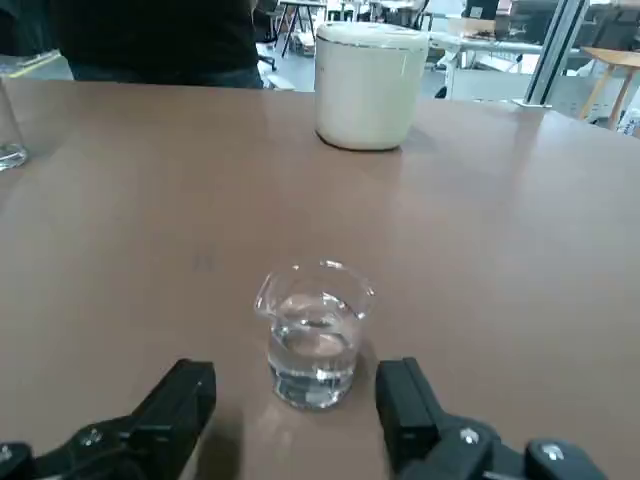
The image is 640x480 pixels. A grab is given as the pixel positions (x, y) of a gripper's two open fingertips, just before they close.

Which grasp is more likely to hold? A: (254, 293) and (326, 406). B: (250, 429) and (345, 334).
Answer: A

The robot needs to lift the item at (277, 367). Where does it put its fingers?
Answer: [[267, 337], [366, 350]]

